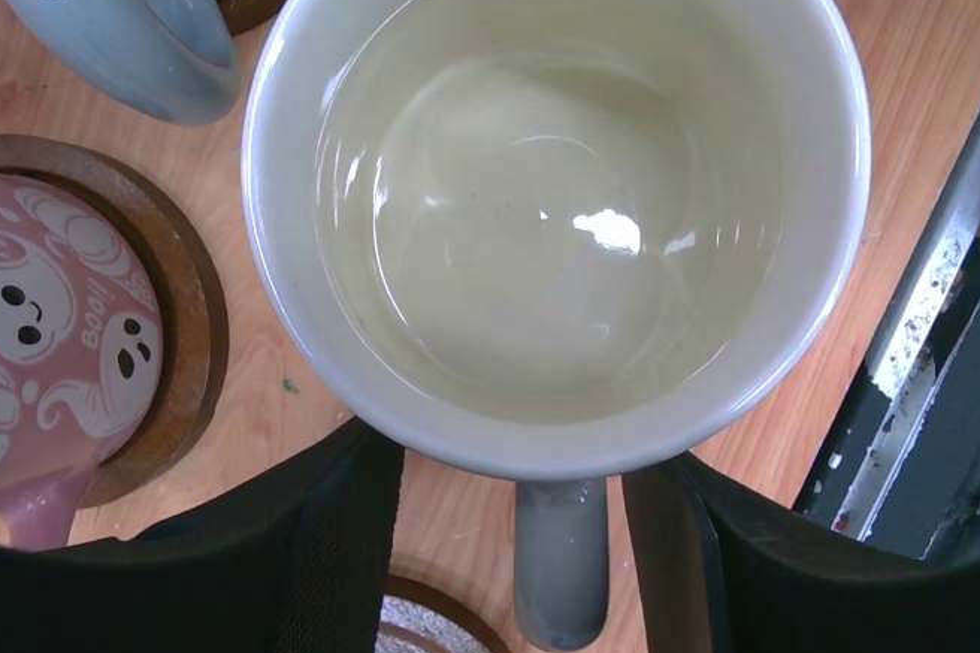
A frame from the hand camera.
Input: After turning the image a quarter turn counterclockwise, would the cream mug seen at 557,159 sit below or above the grey-blue cup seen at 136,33?
Output: above
Input: To move the grey-blue cup away from the middle of the image, do I slide it right or left?
Output: left
Input: Scanning this image left to right, as in English, would you reach the dark coaster seen at 245,14 before or after the centre?
Output: before
